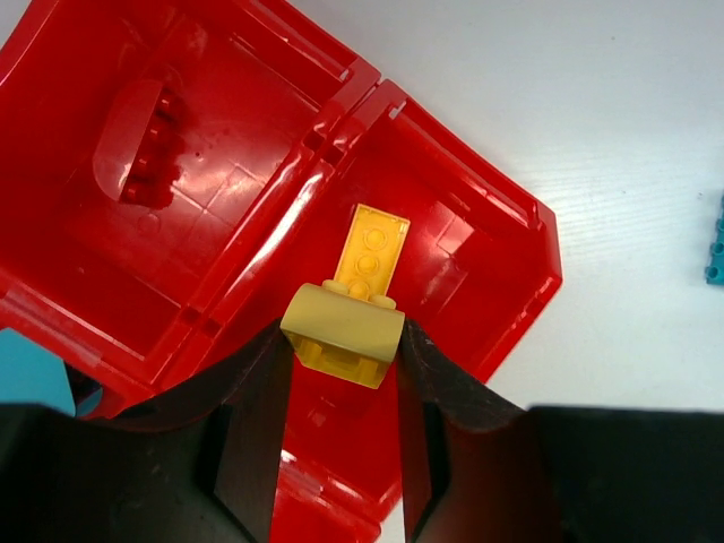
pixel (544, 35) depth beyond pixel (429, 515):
0.188 m
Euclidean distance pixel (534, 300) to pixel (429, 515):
0.145 m
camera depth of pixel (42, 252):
0.195 m
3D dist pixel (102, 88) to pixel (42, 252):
0.082 m
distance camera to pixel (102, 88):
0.207 m
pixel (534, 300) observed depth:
0.199 m
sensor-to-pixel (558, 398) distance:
0.290 m
